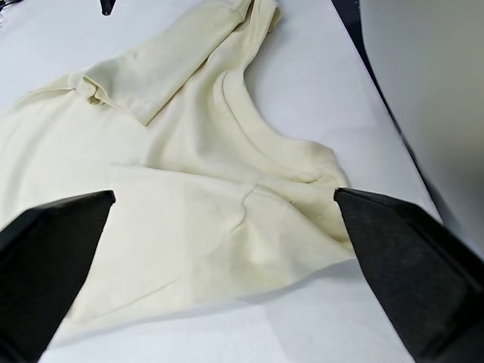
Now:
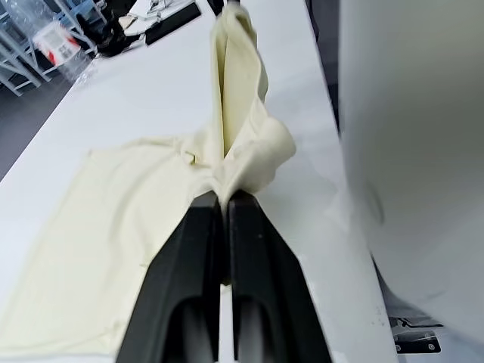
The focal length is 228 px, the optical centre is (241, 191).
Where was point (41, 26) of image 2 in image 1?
out of view
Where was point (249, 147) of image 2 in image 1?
moved
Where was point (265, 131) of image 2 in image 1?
moved
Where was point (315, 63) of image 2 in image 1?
out of view
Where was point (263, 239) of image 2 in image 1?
on the gripper
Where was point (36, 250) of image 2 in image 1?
out of view
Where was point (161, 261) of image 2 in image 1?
on the gripper
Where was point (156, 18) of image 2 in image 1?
out of view
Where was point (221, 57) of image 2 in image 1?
moved
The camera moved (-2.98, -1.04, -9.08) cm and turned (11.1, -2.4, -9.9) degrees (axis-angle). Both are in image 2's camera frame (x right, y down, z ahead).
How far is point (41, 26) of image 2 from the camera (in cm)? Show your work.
Match in image 1: out of view, so can't triangulate
Estimated depth ≈ 60.8 cm
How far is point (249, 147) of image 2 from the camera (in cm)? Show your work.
Match in image 1: it moved, so can't triangulate
Estimated depth ≈ 9.2 cm
